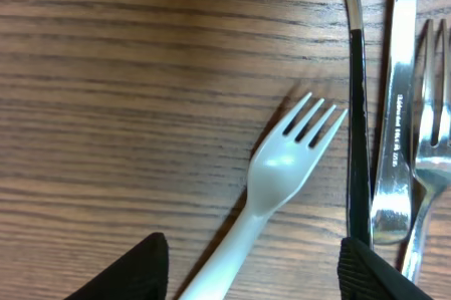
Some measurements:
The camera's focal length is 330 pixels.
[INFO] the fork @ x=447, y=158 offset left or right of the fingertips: 3.0in right
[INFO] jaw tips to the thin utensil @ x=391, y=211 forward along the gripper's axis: 1.7in
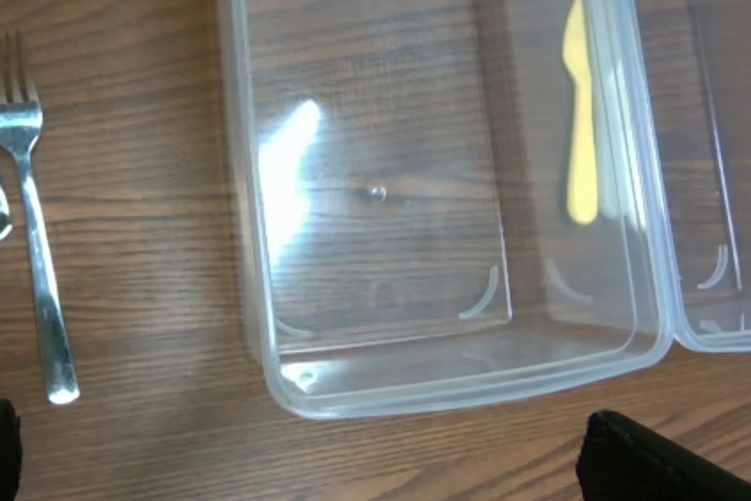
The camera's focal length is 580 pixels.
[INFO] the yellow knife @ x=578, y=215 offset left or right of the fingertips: 6.3in right
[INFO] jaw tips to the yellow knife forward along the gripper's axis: 9.1in
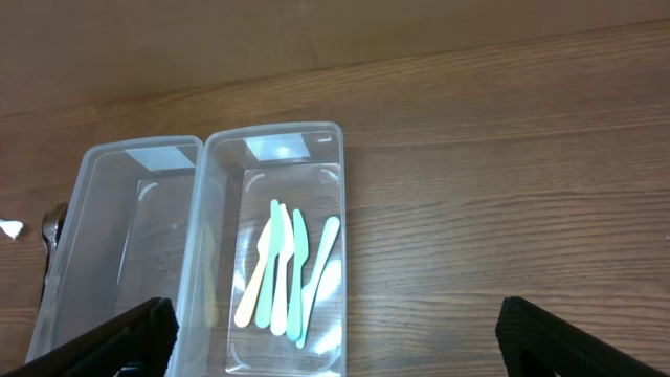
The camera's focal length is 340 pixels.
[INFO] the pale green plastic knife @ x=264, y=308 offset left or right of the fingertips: 3.6in left
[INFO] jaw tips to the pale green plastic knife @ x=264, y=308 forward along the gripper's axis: 10.8in
